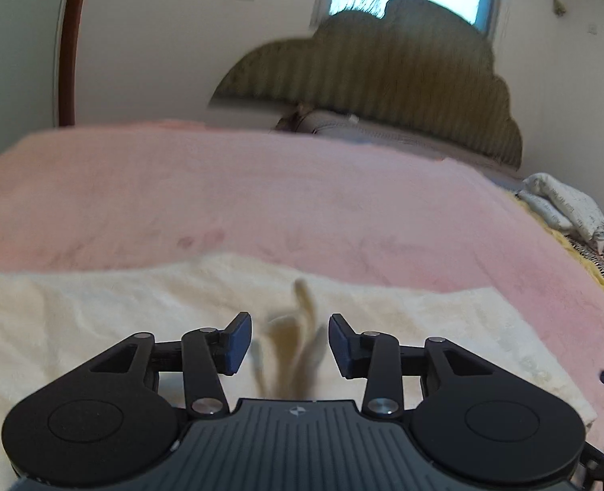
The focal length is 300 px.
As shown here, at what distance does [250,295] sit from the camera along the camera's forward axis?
21.2 cm

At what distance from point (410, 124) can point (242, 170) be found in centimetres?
134.2

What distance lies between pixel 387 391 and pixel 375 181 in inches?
19.09

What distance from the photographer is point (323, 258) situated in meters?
0.300

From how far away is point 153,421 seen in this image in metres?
0.052

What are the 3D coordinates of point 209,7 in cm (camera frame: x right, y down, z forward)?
(-39.9, -104.1, 96.6)

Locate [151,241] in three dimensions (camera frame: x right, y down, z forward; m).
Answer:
(-0.144, -0.004, 0.263)

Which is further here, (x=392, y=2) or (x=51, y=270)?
(x=392, y=2)

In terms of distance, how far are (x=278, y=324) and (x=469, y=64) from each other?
5.999ft

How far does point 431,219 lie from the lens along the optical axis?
1.442 ft

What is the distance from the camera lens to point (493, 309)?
26.3 centimetres

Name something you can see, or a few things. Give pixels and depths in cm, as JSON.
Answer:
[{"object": "grey pillow", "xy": [340, 124], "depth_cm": 106.0}, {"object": "blurred cream drawstring", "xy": [304, 297], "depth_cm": 21.9}, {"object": "olive padded headboard", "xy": [380, 80], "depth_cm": 128.6}, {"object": "pants", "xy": [100, 321], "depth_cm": 15.6}]

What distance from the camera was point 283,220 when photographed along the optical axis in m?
0.341

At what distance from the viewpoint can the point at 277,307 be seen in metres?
0.208

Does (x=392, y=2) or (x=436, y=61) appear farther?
(x=436, y=61)

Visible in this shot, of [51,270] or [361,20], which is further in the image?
[361,20]

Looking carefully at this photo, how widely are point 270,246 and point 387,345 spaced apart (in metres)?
0.215

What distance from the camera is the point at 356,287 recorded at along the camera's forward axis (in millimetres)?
244
